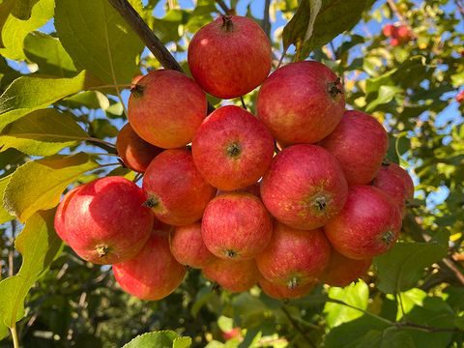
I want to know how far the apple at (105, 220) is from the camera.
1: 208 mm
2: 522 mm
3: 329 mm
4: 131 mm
3
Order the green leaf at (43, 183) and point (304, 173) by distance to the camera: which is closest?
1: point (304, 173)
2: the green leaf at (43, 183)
1
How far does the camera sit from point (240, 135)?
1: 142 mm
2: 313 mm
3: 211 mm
2
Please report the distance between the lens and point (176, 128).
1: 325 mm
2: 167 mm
1
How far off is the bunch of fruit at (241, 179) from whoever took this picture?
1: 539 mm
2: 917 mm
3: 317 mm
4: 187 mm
3
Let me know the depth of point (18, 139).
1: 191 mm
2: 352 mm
2
